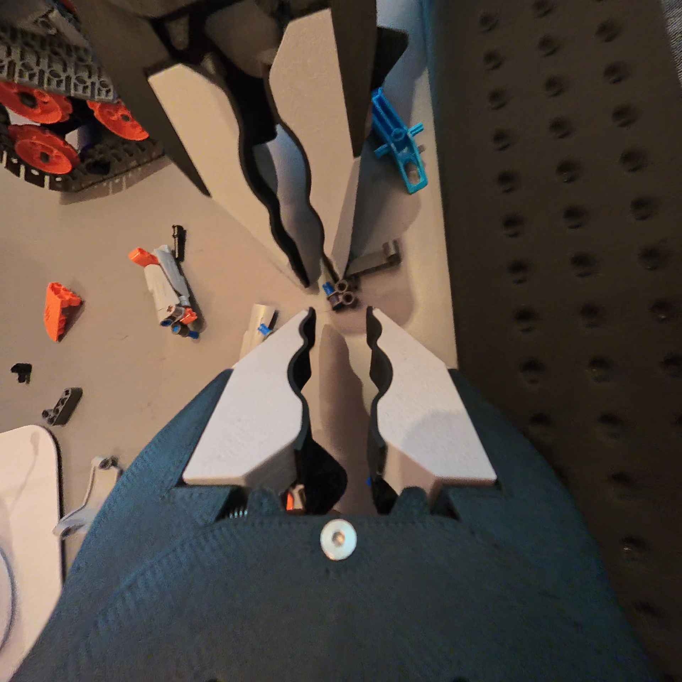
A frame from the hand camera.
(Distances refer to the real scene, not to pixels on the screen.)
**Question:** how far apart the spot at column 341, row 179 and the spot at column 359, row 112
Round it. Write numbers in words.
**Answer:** two centimetres

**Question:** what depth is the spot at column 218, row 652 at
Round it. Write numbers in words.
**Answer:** four centimetres

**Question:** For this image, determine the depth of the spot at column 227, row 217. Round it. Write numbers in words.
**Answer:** twenty centimetres

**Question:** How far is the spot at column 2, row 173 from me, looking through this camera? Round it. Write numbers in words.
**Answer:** twenty-eight centimetres

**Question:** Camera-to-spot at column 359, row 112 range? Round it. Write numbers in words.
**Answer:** ten centimetres

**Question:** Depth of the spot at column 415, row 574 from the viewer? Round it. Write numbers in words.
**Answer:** five centimetres

